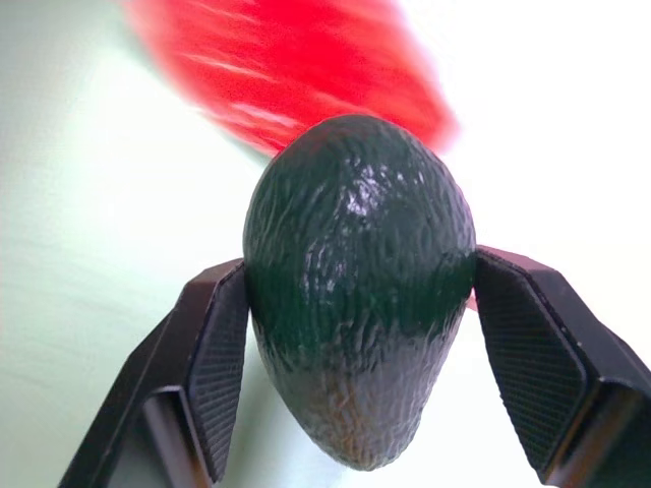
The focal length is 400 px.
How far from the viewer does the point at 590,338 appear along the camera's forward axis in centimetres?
6.2

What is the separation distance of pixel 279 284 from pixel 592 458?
0.189 feet

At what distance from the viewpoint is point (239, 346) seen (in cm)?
8.3

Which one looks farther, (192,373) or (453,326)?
(453,326)

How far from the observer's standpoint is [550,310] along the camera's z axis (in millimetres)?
68

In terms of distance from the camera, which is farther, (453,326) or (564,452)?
(453,326)

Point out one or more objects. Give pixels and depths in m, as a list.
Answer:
- avocado (356, 285): 0.070 m

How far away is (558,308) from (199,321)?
6.0 cm

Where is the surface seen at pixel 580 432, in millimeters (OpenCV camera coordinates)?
(40, 29, 61)

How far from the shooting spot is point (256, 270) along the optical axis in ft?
0.27

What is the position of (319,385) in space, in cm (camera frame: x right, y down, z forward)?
(0.0, 2.8, 7.9)

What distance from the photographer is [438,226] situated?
3.05 inches

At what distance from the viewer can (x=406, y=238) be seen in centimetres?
7.3

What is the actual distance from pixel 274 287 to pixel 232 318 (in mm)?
11

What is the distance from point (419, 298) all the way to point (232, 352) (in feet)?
0.12

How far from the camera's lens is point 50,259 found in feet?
0.43

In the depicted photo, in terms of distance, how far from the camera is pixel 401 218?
0.240 feet
